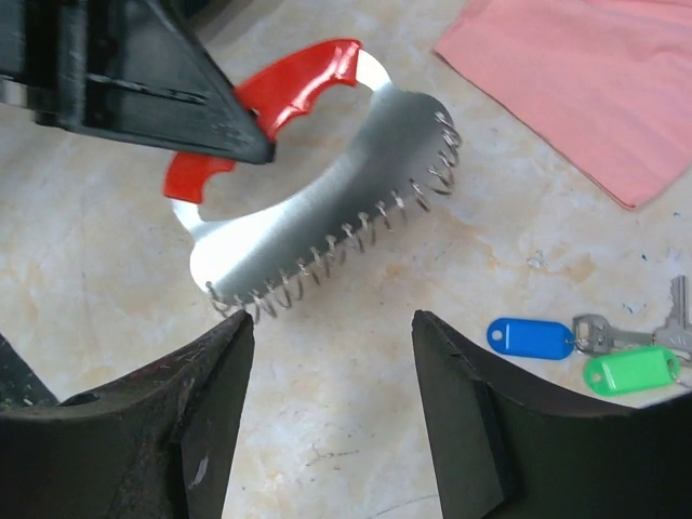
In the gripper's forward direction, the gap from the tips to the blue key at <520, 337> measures 1.7 inches.
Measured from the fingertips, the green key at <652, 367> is 7.7 inches away.
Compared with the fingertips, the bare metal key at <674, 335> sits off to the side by 7.5 inches to the right.
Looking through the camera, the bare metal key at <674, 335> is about 9.3 inches away.
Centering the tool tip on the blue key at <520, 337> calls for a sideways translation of 4.2 inches to the right.
